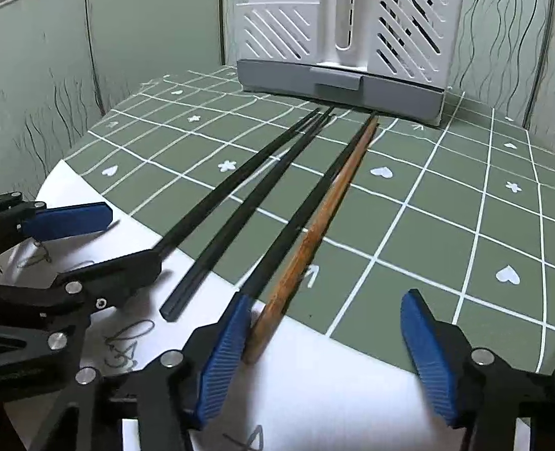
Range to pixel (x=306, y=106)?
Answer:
30.3 cm from the camera.
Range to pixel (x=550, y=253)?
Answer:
13.7 cm from the camera.
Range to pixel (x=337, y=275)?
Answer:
14.4 cm from the camera.
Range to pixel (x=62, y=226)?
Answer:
15.4 cm from the camera.
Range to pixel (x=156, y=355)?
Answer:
11.6 cm from the camera.
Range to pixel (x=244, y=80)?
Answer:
34.2 cm from the camera.
